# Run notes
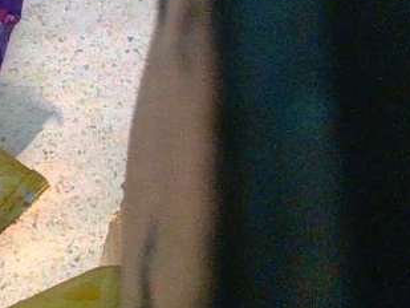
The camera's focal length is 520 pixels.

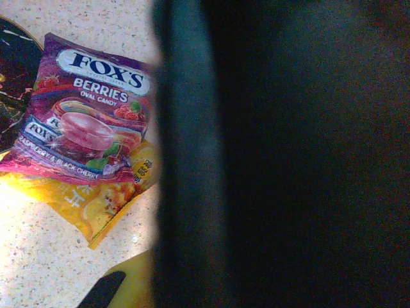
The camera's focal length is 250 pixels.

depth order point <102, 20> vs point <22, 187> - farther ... point <102, 20>
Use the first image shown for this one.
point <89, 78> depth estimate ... 334mm
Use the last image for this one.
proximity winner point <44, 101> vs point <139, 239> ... point <44, 101>
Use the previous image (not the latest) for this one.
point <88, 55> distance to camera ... 333mm
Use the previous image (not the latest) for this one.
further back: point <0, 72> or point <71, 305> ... point <0, 72>
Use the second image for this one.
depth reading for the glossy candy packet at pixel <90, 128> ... 248mm
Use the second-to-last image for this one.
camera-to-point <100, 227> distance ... 337mm
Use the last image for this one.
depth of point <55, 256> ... 284mm
